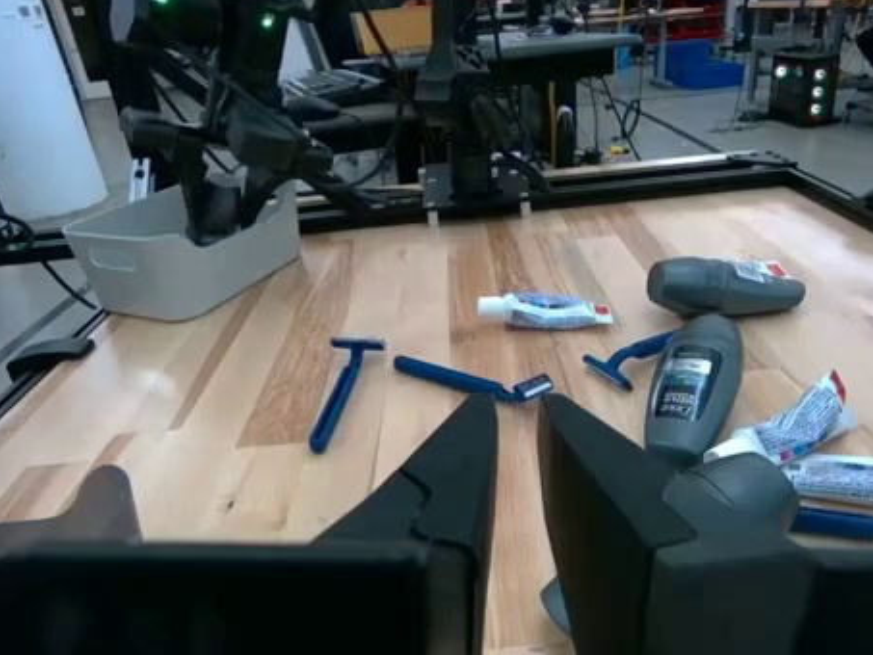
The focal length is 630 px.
1. Suppose a toy car drives from the dark grey oblong plastic bottle @ (698, 286) straight to the photo's left side. Does it have to cross the middle of the photo?
(a) no
(b) yes
(b) yes
2. From which side should air be blown at the dark grey oblong plastic bottle @ (698, 286) to move it away from the photo's middle, left or right?
(a) right
(b) left
(b) left
